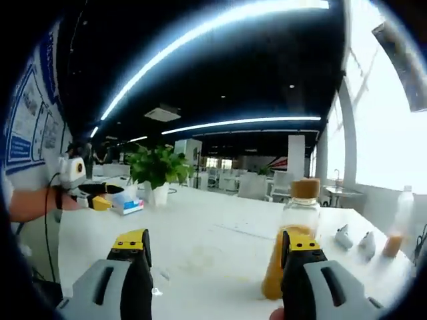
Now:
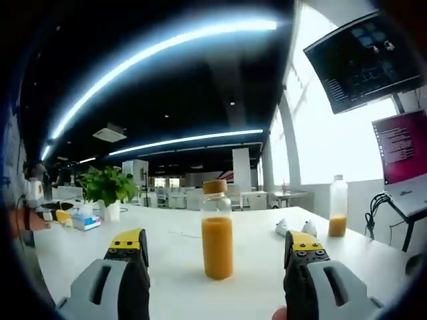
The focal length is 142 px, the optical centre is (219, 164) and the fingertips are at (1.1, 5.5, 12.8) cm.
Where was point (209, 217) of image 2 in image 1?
[293, 224]
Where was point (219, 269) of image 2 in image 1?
[279, 287]
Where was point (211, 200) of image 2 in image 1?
[299, 206]
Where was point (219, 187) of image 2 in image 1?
[312, 191]
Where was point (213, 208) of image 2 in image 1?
[300, 215]
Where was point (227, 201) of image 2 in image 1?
[318, 209]
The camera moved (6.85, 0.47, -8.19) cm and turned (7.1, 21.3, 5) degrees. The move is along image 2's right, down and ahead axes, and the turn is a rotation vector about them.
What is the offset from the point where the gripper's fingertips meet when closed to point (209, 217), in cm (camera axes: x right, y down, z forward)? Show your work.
Same point in image 1: (293, 224)
Lens distortion: too large to triangulate
Estimated depth ≈ 26.9 cm
Right of the camera ≈ -1.9 cm
Down from the camera ≈ 10.6 cm
Offset = (right, down, depth) - fingertips = (-1.9, 10.6, 26.9) - (1.1, 5.5, 12.8) = (-3.0, 5.1, 14.1) cm
Between the fingers? no
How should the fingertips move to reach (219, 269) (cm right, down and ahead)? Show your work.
Same point in image 1: (279, 287)
Lens distortion: too large to triangulate
Estimated depth ≈ 24.3 cm
Right of the camera ≈ 0.1 cm
Down from the camera ≈ 22.6 cm
Offset = (right, down, depth) - fingertips = (0.1, 22.6, 24.3) - (1.1, 5.5, 12.8) = (-1.0, 17.1, 11.5) cm
Between the fingers? no
